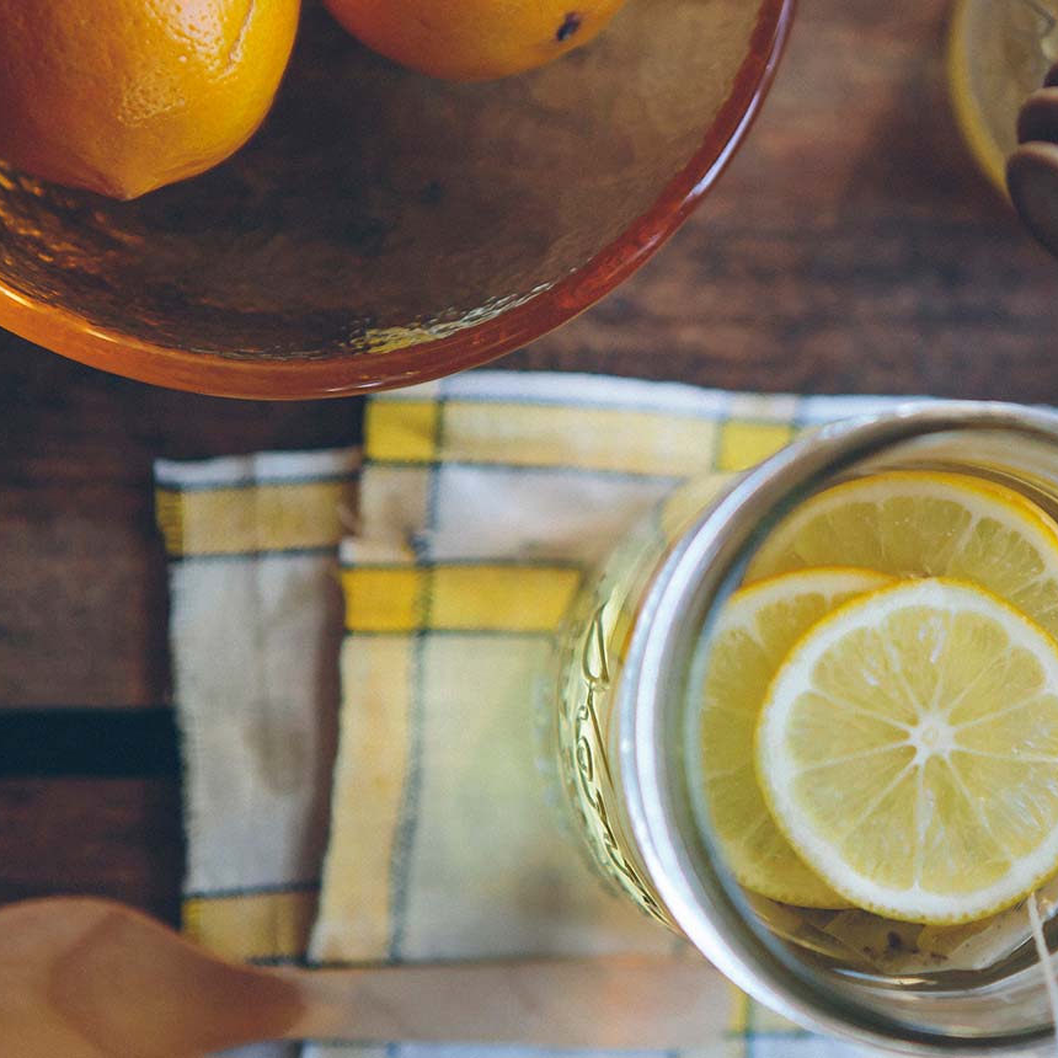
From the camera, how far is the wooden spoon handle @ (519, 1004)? Approximately 34.8 centimetres.
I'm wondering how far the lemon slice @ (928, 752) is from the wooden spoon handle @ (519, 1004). Approximately 10.9 centimetres.
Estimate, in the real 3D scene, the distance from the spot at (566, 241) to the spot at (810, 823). Approximately 11.1 centimetres.
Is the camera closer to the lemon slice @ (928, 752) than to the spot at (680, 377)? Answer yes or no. Yes.
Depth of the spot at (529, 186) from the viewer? Approximately 31.7 centimetres.
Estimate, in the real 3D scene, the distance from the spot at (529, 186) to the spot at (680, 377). Approximately 6.3 centimetres.
